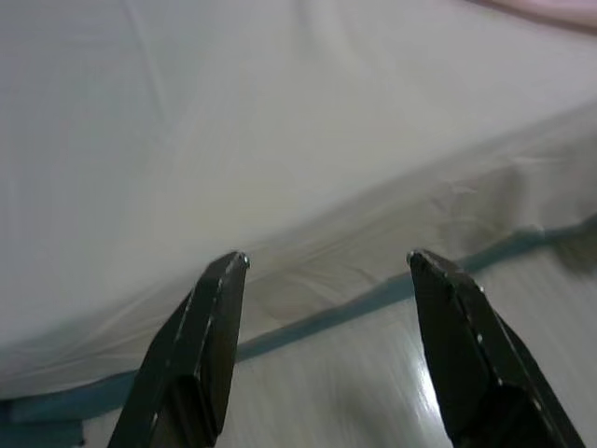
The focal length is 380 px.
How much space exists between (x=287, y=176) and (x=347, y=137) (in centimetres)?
7.7

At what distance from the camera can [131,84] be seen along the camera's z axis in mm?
524

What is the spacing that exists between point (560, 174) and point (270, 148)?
1.090ft

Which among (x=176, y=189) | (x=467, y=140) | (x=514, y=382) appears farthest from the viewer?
(x=176, y=189)

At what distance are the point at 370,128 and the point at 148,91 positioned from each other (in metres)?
0.314

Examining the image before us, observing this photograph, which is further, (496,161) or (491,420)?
(496,161)

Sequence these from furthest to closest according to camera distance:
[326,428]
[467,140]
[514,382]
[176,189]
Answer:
[326,428]
[176,189]
[467,140]
[514,382]

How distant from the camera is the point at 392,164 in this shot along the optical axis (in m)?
0.378

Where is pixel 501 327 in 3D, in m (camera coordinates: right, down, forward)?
(0.040, 0.021, 0.073)

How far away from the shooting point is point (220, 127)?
1.457 ft

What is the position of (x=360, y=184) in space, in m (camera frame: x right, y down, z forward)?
(0.061, -0.038, 0.377)

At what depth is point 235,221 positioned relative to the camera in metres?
0.388

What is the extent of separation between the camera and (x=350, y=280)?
466 millimetres

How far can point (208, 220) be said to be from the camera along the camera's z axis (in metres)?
0.396

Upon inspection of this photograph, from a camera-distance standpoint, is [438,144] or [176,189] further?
[176,189]

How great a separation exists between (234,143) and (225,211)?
0.087m

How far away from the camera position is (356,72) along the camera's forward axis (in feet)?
1.413

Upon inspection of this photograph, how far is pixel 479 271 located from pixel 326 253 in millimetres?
475

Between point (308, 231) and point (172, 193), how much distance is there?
6.47 inches

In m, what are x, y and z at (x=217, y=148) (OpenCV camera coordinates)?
(-0.096, -0.085, 0.432)

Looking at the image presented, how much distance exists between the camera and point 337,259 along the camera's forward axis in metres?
0.423

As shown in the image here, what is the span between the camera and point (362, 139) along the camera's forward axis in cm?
39.4

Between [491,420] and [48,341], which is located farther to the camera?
[48,341]
